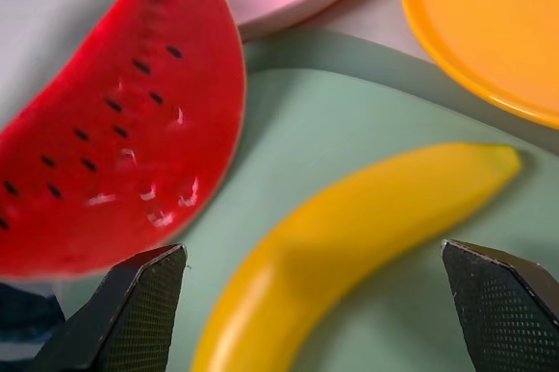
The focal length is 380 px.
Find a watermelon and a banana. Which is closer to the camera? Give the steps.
Watermelon: at (109, 163), depth ~ 15.7 cm
Banana: at (399, 202), depth ~ 13.3 cm
Compare the depths: 13.3 < 15.7
Closer: banana
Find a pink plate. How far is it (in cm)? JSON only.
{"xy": [261, 15], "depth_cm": 20.3}
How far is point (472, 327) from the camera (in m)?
0.09
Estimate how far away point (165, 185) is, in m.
0.17
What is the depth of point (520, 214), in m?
0.13
